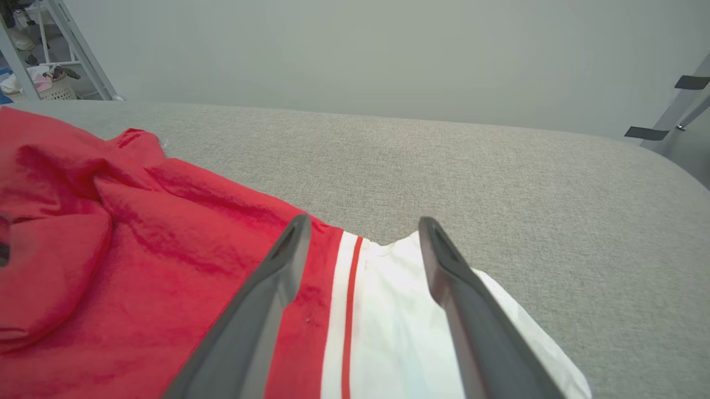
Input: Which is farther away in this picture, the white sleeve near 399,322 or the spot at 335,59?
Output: spot at 335,59
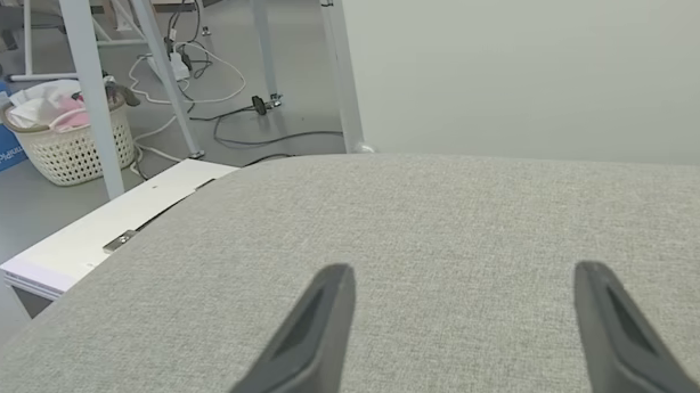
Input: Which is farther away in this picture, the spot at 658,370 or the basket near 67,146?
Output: basket near 67,146
